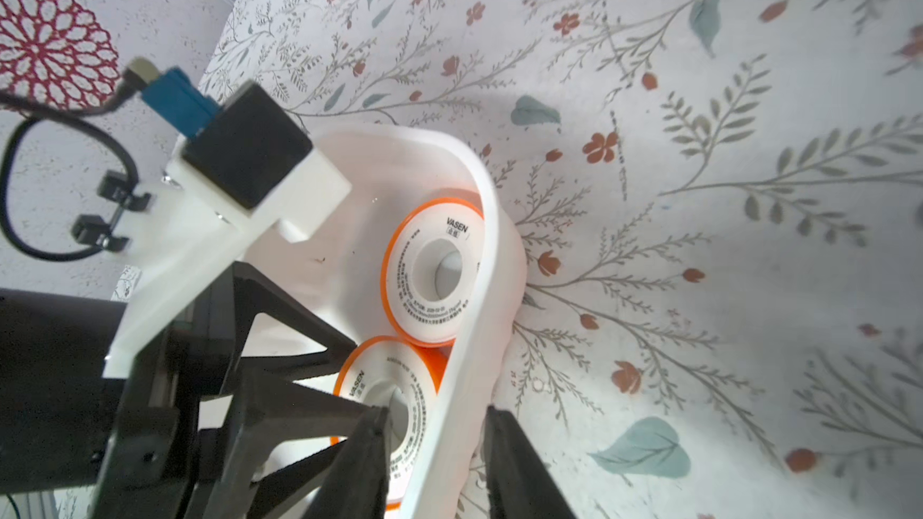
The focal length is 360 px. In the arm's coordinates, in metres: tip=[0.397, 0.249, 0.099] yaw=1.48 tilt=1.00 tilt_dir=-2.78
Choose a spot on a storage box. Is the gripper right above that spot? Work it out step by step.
Storage box: pixel (493, 248)
Where the gripper would land: (543, 415)
Offset right in the picture: about 0.008 m (measured in the arm's xy plane; from this camera angle, the point appears left of the landing spot)
Offset up in the picture: about 0.054 m
Picture right, in the arm's axes = (cos(yaw), sin(yaw)) = (cos(1.48), sin(1.48)) = (0.091, 0.996)
Picture up, in the arm's axes = (-sin(yaw), cos(yaw)) = (-0.996, 0.091)
Move = offset right * picture right + offset up * picture up = 0.008 * (0.091, 0.996) + 0.054 * (-0.996, 0.091) = (-0.053, 0.013) m
Goal = tip + move = (0.397, 0.249) + (-0.053, 0.013) = (0.344, 0.262) m
Length of the move = sqrt((-0.053)^2 + 0.013^2) = 0.055 m
Lined up (within 0.02 m)? 0.055 >= 0.02, so no
